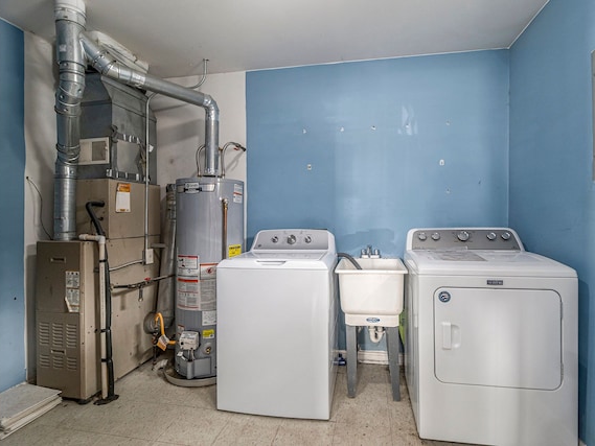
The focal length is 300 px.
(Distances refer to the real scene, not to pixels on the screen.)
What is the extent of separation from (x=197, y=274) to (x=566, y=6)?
264cm

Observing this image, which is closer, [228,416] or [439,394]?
[439,394]

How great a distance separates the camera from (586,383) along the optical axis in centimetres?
133

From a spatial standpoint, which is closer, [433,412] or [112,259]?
[433,412]

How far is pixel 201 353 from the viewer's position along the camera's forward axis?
2096 millimetres

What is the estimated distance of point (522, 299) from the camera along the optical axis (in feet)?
4.50

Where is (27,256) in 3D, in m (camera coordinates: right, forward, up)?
(-1.86, 2.13, -0.23)

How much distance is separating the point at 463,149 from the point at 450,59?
715 millimetres

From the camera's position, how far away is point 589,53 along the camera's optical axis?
1.32 m

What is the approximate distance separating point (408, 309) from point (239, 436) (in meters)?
1.21

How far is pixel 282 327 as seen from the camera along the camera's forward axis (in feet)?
5.53

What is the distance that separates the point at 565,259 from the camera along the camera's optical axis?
58.8 inches

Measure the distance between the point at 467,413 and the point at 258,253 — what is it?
1529mm

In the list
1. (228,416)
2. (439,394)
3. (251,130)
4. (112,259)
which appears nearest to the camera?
(439,394)

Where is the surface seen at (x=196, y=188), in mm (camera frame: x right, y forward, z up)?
(-702, 2091, 241)

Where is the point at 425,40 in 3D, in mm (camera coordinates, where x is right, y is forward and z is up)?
(923, 2088, 1320)

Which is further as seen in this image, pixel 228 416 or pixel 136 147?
pixel 136 147

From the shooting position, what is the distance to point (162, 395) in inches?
78.7

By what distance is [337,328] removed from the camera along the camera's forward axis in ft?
7.58

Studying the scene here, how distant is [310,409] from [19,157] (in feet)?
8.24

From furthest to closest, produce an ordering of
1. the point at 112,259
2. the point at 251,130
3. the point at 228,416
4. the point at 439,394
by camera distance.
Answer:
the point at 251,130 → the point at 112,259 → the point at 228,416 → the point at 439,394

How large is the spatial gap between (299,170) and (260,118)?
22.5 inches

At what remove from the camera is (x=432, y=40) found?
2.09 meters
